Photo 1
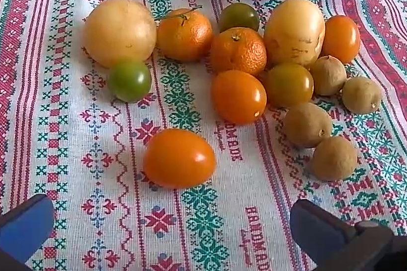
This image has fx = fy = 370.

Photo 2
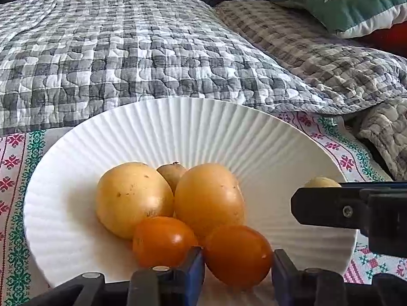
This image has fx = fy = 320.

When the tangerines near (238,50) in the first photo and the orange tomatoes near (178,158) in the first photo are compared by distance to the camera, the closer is the orange tomatoes.
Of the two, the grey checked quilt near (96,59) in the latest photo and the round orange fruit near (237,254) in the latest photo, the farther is the grey checked quilt.
